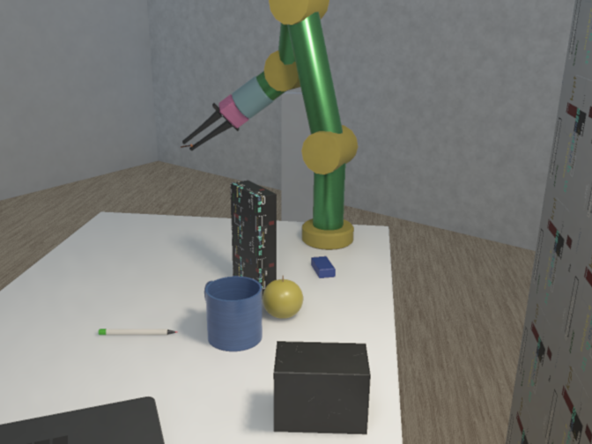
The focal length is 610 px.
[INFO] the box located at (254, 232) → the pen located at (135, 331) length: 241 mm
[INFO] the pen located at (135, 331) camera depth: 909 mm
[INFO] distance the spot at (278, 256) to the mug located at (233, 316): 351 mm
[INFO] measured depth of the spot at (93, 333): 918 mm
